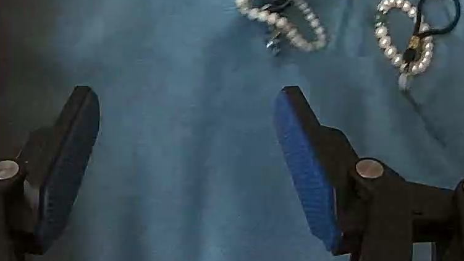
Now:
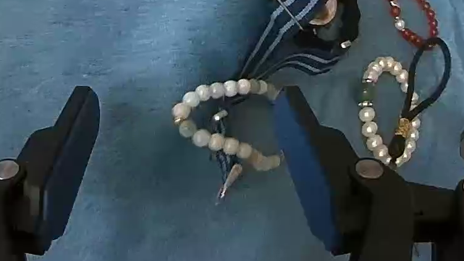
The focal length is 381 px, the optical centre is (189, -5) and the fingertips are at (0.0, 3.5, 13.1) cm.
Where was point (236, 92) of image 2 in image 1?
out of view
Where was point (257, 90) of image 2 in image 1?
out of view
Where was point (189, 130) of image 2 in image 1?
[246, 7]
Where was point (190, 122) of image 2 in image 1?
[246, 5]
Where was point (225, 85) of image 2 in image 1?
out of view
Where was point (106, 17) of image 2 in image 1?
out of view
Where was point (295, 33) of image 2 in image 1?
out of view
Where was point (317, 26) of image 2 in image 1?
out of view
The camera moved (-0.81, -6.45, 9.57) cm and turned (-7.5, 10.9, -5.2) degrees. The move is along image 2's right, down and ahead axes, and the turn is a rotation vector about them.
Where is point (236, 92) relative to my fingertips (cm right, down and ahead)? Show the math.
In image 1: out of view, so can't triangulate
Estimated depth ≈ 13.8 cm
Right of the camera = (x - centre x) * depth / focal length = (236 - 189) * 13.8 / 381 = 1.7 cm
Down from the camera = (y - centre y) * depth / focal length = (92 - (-5)) * 13.8 / 381 = 3.5 cm
From the fingertips = (right, down, depth) - fingertips = (1.7, 3.5, 13.8) - (0.0, 3.5, 13.1) = (1.7, 0.0, 0.7) cm
Would closing now pinch that exact spot? maybe
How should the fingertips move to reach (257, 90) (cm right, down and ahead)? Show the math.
In image 1: out of view, so can't triangulate
Estimated depth ≈ 14.4 cm
Right of the camera ≈ 2.7 cm
Down from the camera ≈ 3.7 cm
From the fingertips = (right, down, depth) - fingertips = (2.7, 3.7, 14.4) - (0.0, 3.5, 13.1) = (2.7, 0.2, 1.3) cm
Would closing now pinch that exact spot? maybe
